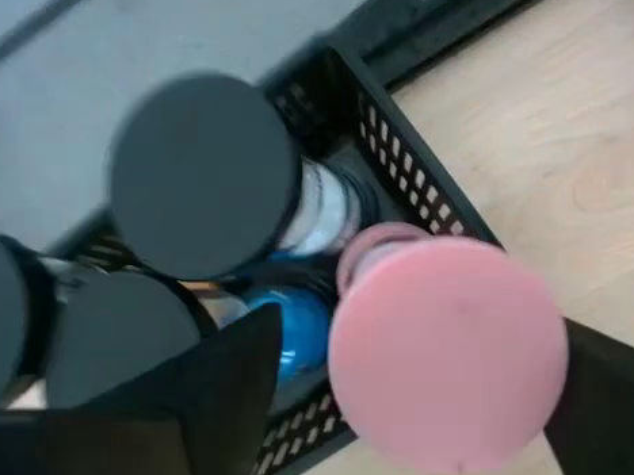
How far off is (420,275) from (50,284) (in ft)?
0.298

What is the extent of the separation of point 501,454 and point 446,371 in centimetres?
1.8

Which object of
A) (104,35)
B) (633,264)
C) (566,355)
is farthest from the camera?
(104,35)

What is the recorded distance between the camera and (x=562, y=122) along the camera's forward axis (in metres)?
0.170

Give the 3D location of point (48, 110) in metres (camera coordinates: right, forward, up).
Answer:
(-0.155, 0.267, 0.074)

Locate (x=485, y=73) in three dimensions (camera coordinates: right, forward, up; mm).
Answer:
(71, 180, 69)

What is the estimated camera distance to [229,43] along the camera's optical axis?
0.225 m

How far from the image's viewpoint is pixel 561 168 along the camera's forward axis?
0.552 feet

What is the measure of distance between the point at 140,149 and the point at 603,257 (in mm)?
165

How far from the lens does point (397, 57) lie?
0.577 feet

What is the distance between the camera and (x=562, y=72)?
6.73 inches

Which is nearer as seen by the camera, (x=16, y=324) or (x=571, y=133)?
(x=16, y=324)

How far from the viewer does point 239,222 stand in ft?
0.308

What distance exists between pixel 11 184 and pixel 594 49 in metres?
0.311

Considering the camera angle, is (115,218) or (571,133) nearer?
(115,218)

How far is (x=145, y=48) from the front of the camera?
24.4 centimetres

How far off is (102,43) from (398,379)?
0.852ft

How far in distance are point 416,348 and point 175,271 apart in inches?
2.12

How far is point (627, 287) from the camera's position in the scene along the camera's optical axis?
0.158 metres

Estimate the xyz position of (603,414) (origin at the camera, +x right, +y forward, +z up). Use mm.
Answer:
(47, 68, -29)

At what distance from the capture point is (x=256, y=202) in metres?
0.093

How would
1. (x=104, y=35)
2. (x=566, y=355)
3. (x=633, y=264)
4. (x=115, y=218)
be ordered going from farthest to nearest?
(x=104, y=35) → (x=633, y=264) → (x=115, y=218) → (x=566, y=355)

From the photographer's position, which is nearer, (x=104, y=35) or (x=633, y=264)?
(x=633, y=264)
